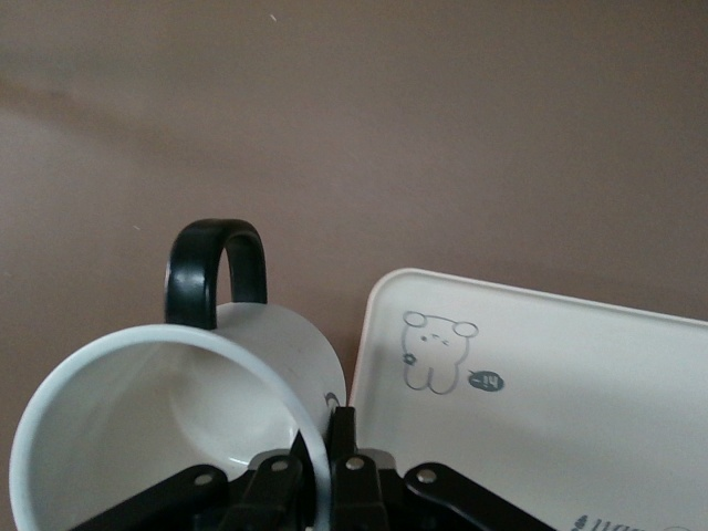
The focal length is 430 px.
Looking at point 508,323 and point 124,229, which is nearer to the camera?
point 508,323

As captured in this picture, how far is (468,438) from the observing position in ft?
1.14

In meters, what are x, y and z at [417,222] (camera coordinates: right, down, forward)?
(0.049, -0.039, 0.353)

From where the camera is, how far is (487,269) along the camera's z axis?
34.4 cm

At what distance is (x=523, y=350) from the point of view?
13.35 inches

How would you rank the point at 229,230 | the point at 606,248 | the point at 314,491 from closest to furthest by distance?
the point at 314,491, the point at 229,230, the point at 606,248

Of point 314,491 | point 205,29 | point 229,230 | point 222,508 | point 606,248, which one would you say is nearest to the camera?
point 222,508

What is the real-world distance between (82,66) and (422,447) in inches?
18.32

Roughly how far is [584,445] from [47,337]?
1.609ft

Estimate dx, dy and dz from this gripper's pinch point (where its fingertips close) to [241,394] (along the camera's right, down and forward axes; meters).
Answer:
(-0.042, -0.006, 0.030)

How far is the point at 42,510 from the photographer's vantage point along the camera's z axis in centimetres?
13.7

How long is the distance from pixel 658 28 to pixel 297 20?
28.6 cm

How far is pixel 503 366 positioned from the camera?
34.2 cm

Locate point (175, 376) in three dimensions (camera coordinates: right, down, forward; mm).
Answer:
(-80, 47, 188)

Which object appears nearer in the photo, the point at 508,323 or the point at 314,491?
the point at 314,491

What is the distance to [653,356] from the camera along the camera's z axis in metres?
0.32

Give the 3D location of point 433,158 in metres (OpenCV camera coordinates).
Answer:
(0.062, -0.091, 0.351)

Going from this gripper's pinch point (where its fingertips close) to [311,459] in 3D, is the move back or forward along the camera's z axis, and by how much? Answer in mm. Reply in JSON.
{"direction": "back", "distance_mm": 37}

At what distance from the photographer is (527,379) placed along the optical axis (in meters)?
0.34

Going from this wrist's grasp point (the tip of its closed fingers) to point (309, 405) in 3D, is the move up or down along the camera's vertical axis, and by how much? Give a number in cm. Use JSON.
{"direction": "up", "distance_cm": 2.1}

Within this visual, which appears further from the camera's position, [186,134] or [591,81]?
[186,134]

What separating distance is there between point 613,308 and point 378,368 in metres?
0.19

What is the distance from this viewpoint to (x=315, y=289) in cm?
36.8

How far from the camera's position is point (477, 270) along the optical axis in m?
0.35

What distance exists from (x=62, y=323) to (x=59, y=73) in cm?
24.0

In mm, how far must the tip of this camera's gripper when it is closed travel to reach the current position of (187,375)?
72

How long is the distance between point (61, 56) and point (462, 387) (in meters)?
0.48
